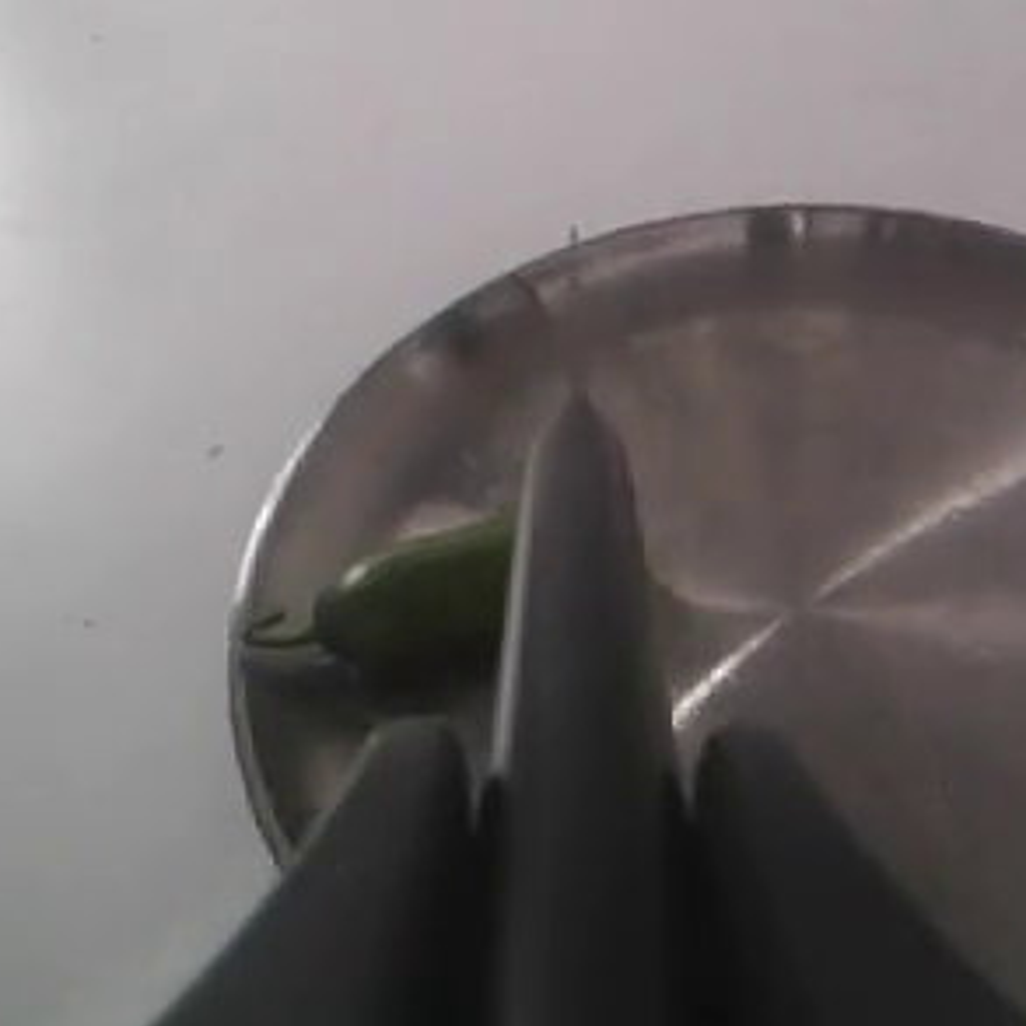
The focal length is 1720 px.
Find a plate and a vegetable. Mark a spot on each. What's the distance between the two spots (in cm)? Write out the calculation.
Plate: at (999, 534), depth ≈ 40.1 cm
Vegetable: at (414, 611), depth ≈ 38.5 cm
Gap across the image ≈ 13.5 cm
Depth gap = 40.1 − 38.5 = 1.6 cm
Distance = √(gap across the image² + depth gap²) = √(13.5² + 1.6²) = 13.6 cm
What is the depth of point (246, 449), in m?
0.459
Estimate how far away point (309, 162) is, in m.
0.547
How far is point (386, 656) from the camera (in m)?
0.387
